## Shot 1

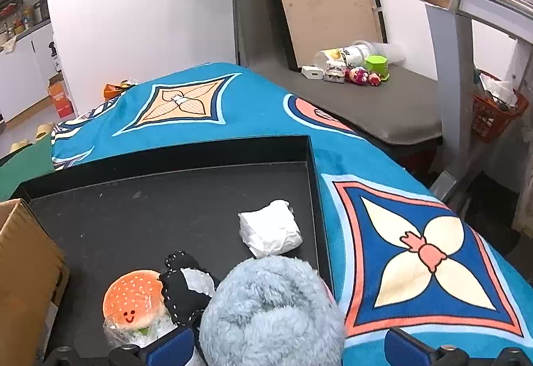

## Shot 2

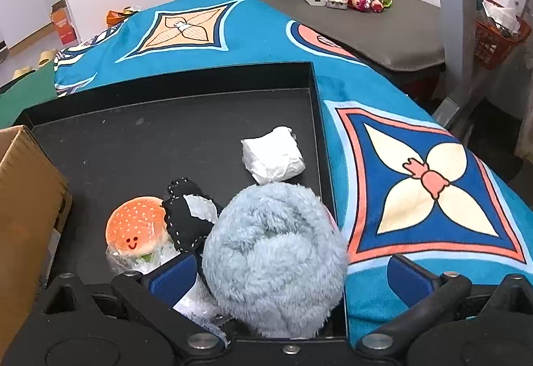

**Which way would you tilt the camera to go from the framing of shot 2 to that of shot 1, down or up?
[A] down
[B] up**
B

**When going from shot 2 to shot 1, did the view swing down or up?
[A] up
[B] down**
A

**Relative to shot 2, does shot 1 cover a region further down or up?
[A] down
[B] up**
B

